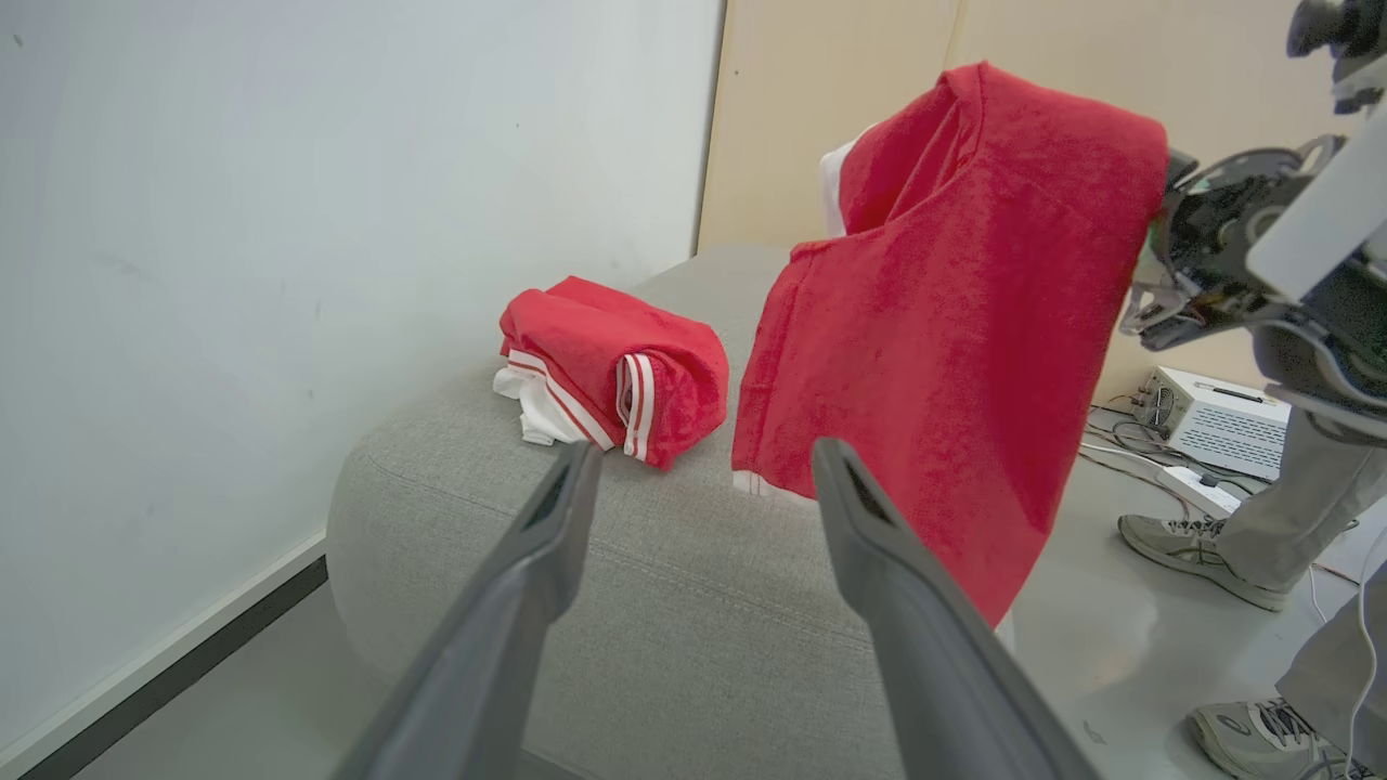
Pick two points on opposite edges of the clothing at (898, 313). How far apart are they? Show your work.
Real span ≈ 14.2 cm
Endpoints: (782, 274), (1096, 380)
Apparent span = √((1096 − 782)² + (380 − 274)²) = 331 px
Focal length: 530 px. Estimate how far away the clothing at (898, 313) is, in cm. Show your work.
Depth = focal length × real span ÷ apparent span = 530 × 14.2 ÷ 331 = 22.7 cm
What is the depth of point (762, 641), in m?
0.33
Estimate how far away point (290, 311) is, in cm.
55.3
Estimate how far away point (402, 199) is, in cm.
64.2
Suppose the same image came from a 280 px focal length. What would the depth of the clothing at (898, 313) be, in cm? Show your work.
Depth = focal length × real span ÷ apparent span = 280 × 14.2 ÷ 331 = 12.0 cm
